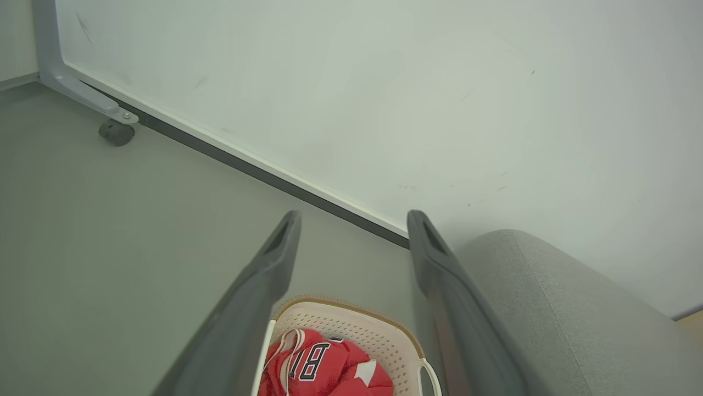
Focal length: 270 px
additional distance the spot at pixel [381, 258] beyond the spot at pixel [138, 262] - 34.9 cm
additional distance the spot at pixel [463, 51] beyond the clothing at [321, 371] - 9.1 cm
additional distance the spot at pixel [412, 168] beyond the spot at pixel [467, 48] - 17.6 cm
